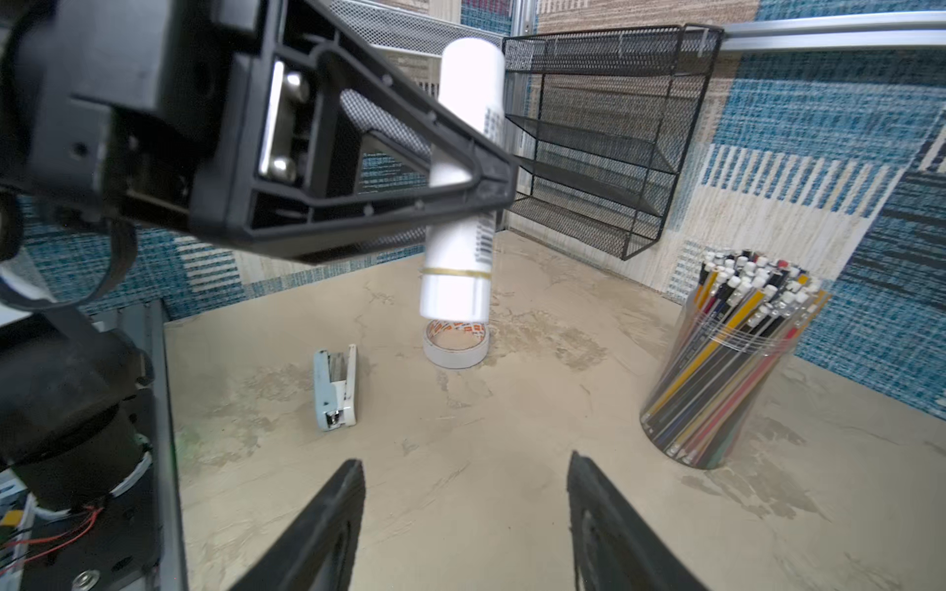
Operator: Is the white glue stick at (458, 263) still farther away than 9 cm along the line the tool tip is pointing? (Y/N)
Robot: N
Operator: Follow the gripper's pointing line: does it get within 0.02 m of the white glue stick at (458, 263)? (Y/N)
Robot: N
